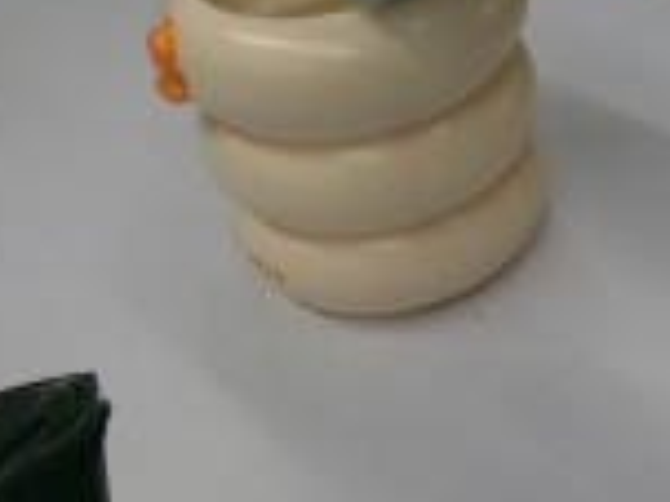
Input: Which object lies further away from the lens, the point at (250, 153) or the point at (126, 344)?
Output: point at (126, 344)
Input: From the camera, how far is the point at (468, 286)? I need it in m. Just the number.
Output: 0.292
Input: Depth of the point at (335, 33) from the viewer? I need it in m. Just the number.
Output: 0.240
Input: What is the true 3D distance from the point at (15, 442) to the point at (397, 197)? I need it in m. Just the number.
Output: 0.195
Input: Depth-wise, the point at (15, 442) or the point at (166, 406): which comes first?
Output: point at (15, 442)
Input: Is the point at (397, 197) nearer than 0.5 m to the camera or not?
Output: yes
